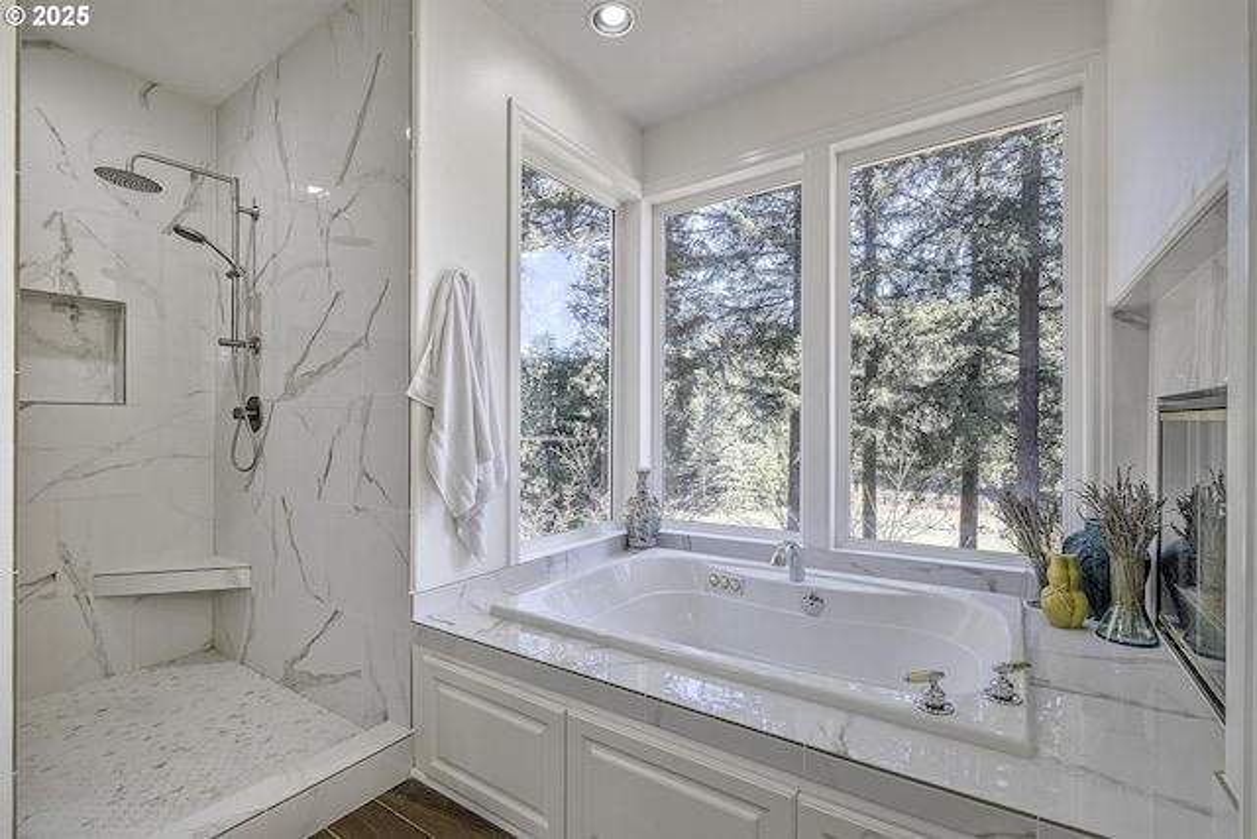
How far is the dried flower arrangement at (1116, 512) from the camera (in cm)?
156.5
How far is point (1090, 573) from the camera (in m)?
1.755
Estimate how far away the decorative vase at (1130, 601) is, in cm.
158.2
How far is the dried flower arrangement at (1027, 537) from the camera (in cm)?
189.9
